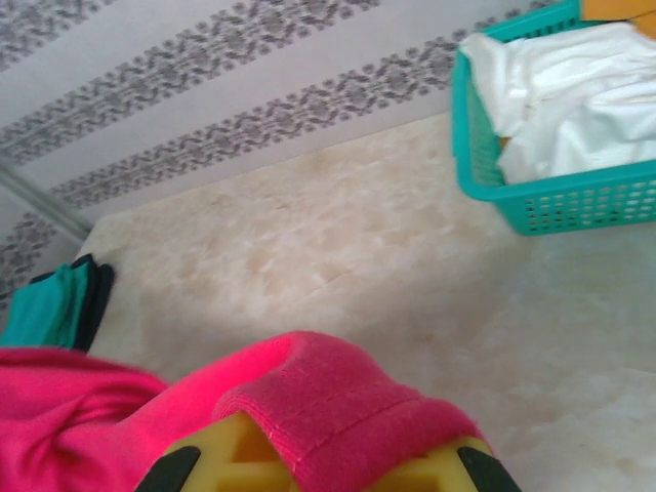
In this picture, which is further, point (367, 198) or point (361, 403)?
point (367, 198)

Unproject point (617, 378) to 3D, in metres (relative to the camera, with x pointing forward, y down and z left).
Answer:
(0.298, 0.096, -0.216)

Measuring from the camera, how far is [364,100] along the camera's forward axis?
57.4cm

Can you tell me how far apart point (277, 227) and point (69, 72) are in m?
0.390

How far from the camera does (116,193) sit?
2.643 ft

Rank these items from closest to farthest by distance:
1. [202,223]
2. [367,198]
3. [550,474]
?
[550,474]
[367,198]
[202,223]

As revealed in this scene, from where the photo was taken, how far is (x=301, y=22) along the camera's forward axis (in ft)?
1.633

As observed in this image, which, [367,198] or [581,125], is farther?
[367,198]

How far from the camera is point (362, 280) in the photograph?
1.506ft

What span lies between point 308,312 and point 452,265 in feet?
0.554

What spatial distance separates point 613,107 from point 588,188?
6.8 cm

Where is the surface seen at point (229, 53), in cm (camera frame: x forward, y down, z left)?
(54.3, -26.6, 13.4)

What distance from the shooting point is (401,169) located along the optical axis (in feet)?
1.768

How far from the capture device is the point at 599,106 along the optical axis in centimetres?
30.5

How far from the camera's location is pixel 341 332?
0.430 metres

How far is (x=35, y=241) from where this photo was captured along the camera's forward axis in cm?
81.6

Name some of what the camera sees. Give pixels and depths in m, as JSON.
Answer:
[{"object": "patterned wall", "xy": [206, 62], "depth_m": 0.556}]

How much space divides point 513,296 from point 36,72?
0.724 metres
